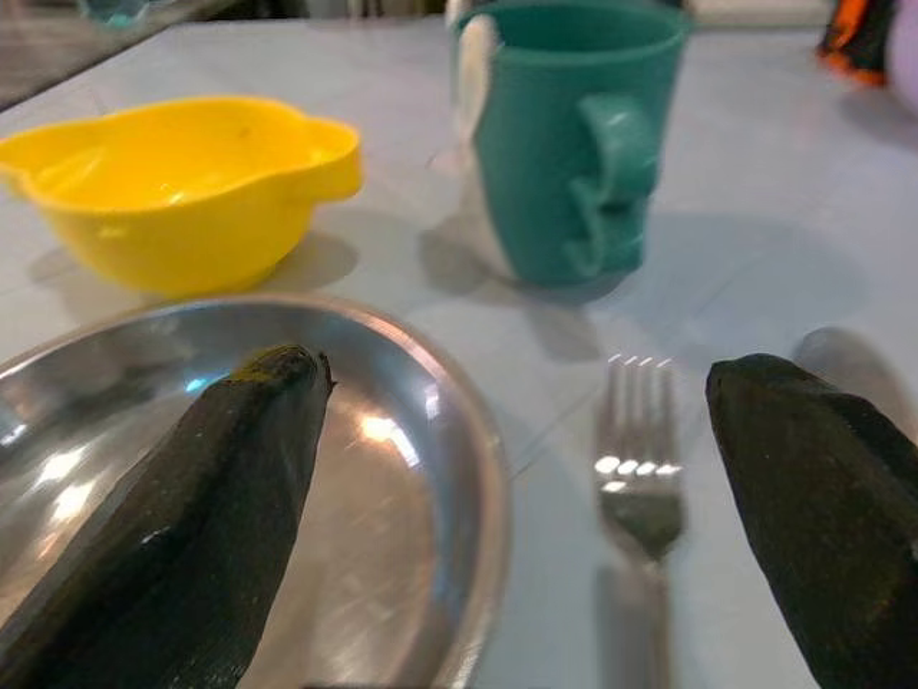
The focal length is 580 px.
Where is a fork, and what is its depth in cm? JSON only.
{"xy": [641, 490], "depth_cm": 16.6}
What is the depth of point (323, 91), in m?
0.440
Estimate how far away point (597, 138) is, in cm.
17.3
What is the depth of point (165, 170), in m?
0.272
